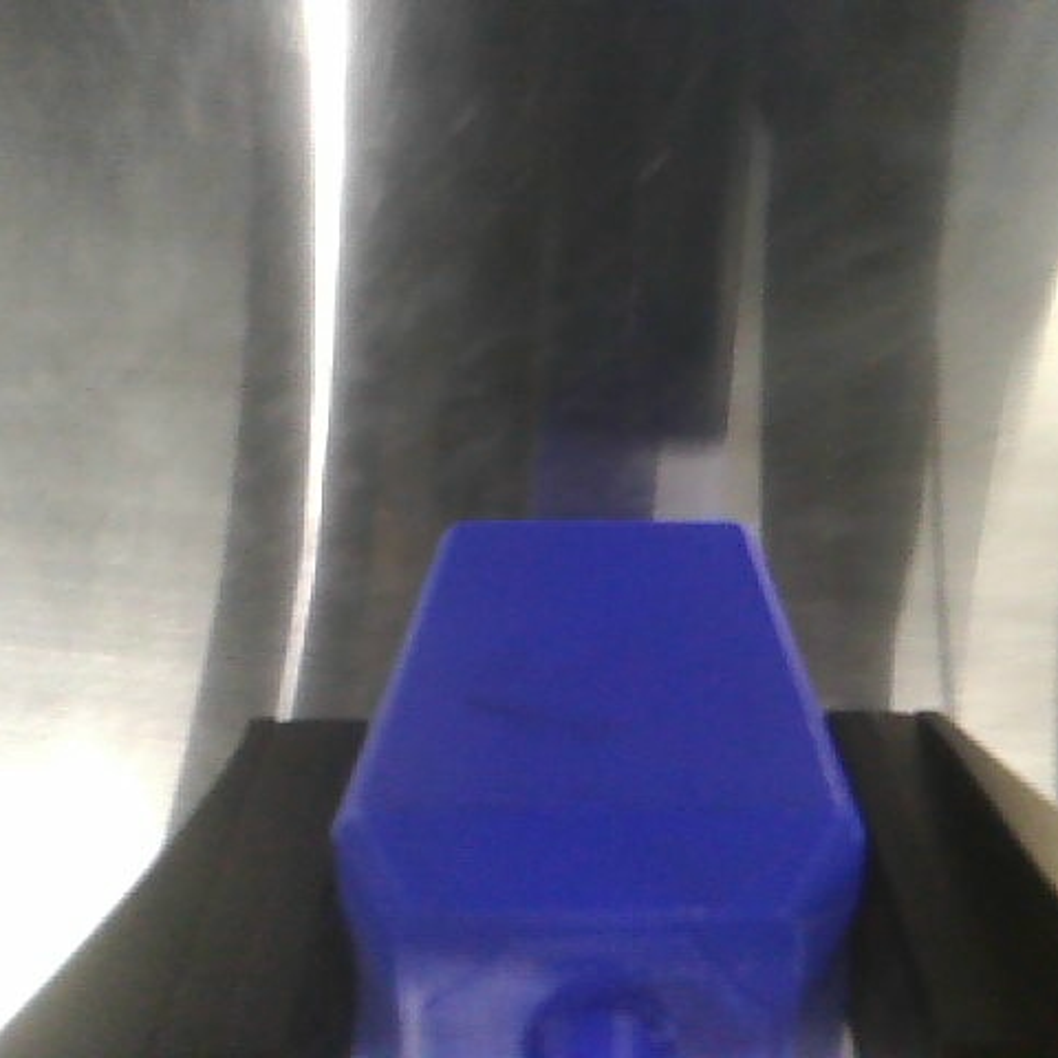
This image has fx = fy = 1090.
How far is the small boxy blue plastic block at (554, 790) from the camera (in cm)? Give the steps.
True size ≈ 4.2 cm
Opposite edges: (349, 790), (847, 790)
Size in pixels = 847 − 349 = 498 px
Distance = focal length × true size ÷ size in pixels = 1090 × 4.2 ÷ 498 = 9.2 cm
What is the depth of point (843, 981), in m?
0.09
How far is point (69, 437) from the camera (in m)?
0.21
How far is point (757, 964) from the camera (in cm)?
8.2
